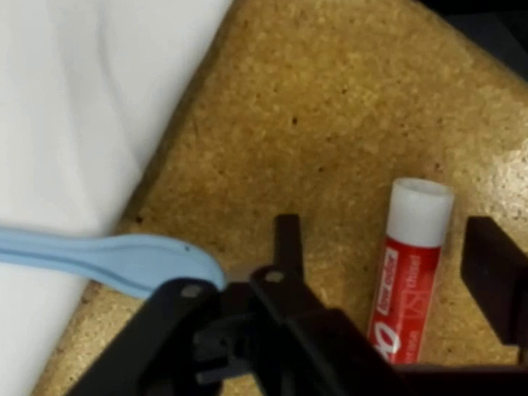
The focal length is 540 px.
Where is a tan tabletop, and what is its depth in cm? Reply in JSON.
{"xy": [334, 85], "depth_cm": 14.9}
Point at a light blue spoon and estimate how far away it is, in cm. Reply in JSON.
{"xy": [28, 249], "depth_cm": 14.8}
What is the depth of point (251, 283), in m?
0.123
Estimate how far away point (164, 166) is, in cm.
15.3
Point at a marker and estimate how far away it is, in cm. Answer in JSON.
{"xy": [414, 275], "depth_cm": 14.9}
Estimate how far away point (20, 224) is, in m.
0.152
